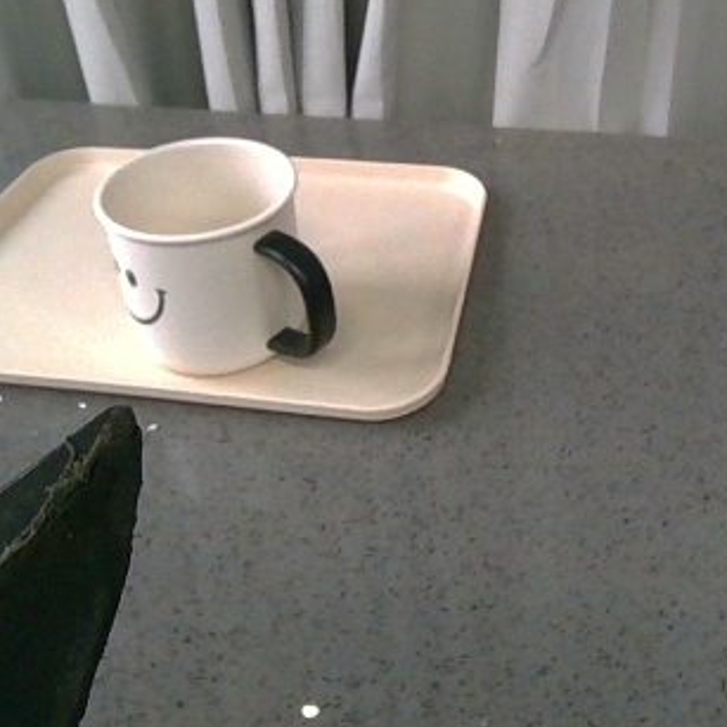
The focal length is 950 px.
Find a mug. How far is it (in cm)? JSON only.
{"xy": [221, 280], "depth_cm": 41.7}
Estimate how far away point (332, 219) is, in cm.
58.1
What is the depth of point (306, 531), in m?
0.384
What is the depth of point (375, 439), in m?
0.427
